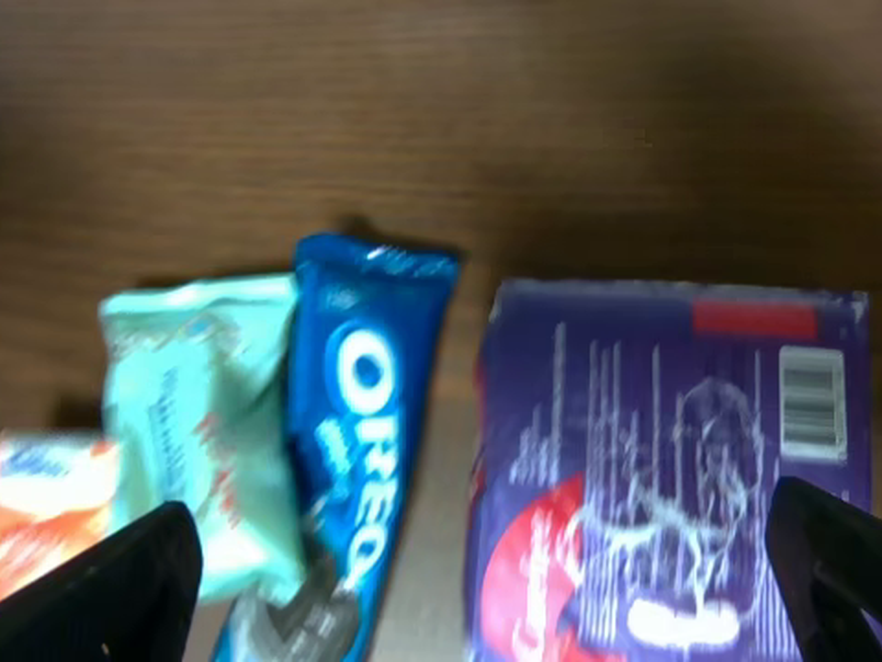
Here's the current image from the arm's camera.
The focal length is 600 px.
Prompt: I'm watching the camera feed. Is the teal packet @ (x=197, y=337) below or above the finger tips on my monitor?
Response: above

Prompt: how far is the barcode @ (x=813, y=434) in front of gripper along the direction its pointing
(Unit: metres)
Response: 0.072 m

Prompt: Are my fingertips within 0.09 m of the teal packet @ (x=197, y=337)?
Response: no

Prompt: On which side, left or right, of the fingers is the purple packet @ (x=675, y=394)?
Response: right

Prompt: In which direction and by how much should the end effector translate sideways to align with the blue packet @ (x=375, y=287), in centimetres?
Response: left 3.4 cm

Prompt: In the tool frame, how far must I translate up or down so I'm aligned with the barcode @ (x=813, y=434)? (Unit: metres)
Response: down 0.028 m

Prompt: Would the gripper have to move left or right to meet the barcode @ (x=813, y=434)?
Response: right

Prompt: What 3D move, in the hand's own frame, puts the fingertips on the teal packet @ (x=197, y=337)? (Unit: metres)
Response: left 0.100 m, down 0.023 m, forward 0.125 m

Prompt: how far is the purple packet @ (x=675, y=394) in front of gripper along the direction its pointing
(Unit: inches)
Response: 3.2 in

